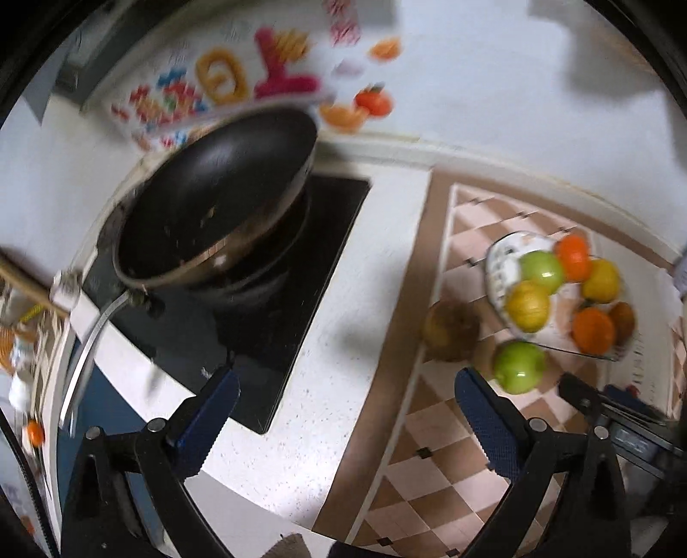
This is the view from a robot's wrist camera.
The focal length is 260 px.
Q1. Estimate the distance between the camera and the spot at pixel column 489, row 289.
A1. 268 millimeters

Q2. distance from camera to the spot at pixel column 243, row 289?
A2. 344 millimeters

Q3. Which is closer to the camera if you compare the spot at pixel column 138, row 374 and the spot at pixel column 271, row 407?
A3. The spot at pixel column 271, row 407

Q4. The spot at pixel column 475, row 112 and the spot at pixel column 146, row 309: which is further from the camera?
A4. The spot at pixel column 146, row 309

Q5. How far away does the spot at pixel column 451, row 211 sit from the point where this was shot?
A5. 355 millimeters

